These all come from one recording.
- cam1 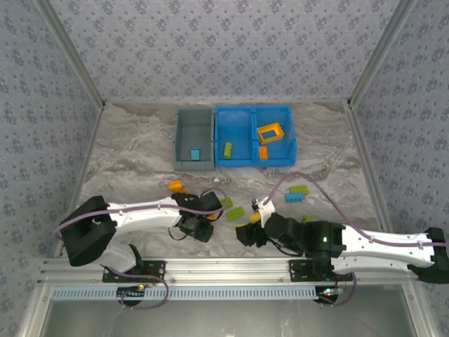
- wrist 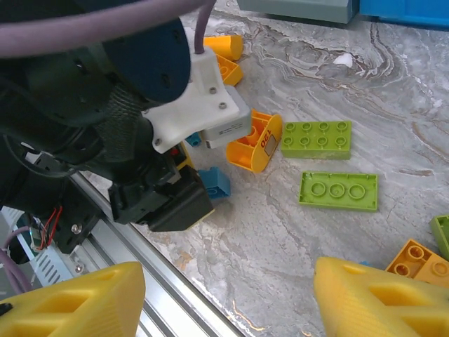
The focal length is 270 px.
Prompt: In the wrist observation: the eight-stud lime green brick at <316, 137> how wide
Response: 3.6 centimeters

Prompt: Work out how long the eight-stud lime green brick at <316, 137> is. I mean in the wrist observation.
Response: 6.3 centimeters

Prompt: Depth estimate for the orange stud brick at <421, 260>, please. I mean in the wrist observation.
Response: 19.1 centimeters

